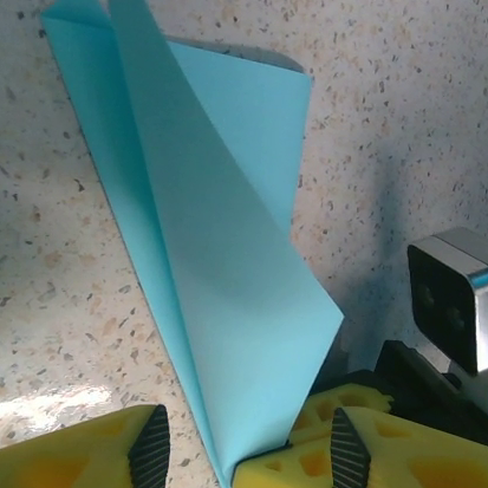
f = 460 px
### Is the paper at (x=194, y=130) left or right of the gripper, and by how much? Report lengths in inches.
Left: 0.6 inches

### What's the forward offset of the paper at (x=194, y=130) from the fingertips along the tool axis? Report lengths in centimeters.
4.6 centimeters

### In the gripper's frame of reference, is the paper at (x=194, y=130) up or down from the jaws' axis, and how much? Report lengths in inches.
Up: 2.0 inches

